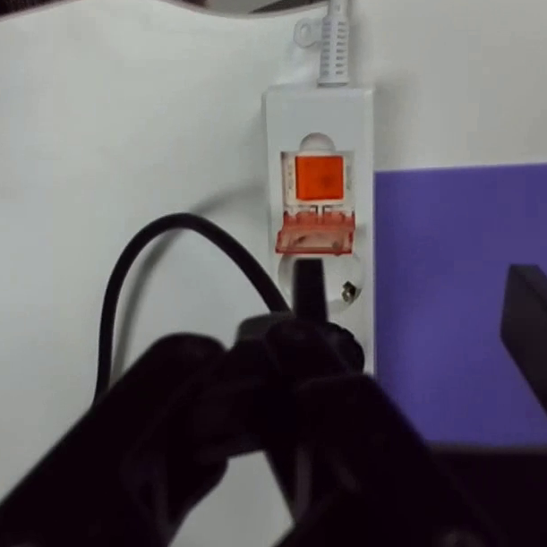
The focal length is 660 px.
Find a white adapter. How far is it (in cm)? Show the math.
Pixel: (318, 118)
Edges: (270, 229), (371, 228)
Size in the image = sqrt((371 - 270)**2 + (229 - 228)**2) = 101 px
Real size ~ 4.5 cm
Depth = focal length * real size / size in the image = 660 * 4.5 / 101 = 29.4 cm
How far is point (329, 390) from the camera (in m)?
0.10
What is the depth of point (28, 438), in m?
0.39
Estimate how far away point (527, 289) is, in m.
0.15
